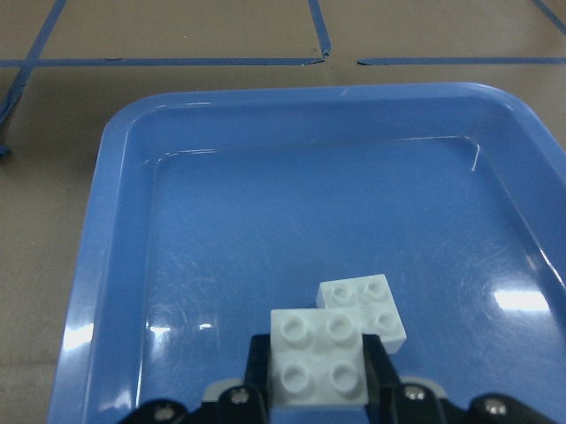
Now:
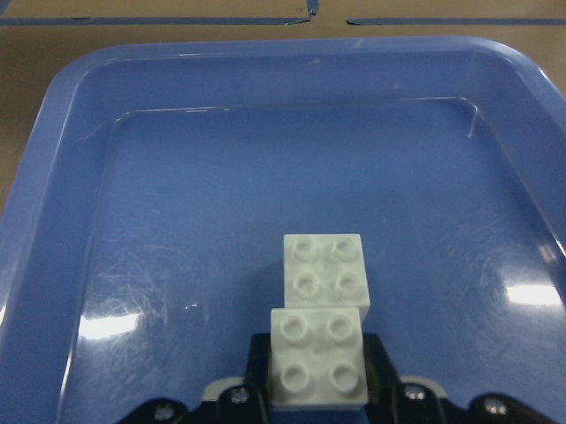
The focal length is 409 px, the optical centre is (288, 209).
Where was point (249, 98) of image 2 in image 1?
[276, 139]
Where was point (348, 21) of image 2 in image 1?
[358, 61]
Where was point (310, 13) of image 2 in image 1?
[324, 54]
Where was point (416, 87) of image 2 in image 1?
[425, 127]
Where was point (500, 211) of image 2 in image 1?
[502, 243]
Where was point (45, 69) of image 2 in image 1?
[87, 109]
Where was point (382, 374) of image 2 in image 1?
on the gripper
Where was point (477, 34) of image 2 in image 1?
[476, 74]
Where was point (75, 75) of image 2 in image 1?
[125, 123]
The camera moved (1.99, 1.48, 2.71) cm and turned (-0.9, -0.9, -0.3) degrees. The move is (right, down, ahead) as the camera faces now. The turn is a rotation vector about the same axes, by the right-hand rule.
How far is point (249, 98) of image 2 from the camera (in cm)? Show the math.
Match in image 1: (276, 139)
Lens distortion: small
Without the rotation = (276, 139) rotated by (0.9, 0.9, 0.3) degrees = (283, 132)
Disparity in x = 283 − 249 = 34 px
Pixels from centre = 283 − 288 = -5 px
Depth = (focal length × move right − pixels from centre × move ahead) / disparity = (409 × 1.99 − (-5) × 2.71) / 34 = (813.91 − (-13.55)) / 34 = 827.46 / 34 = 24.3 cm
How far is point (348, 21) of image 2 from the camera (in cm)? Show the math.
Match in image 1: (358, 61)
Lens distortion: small
Without the rotation = (358, 61) rotated by (0.9, 0.9, 0.3) degrees = (366, 54)
Disparity in y = 54 − 21 = 33 px
Pixels from centre = 54 − 209 = -155 px
Depth = (focal length × move down − pixels from centre × move ahead) / disparity = (409 × 1.48 − (-155) × 2.71) / 33 = (605.32 − (-420.05)) / 33 = 1025.37 / 33 = 31.1 cm
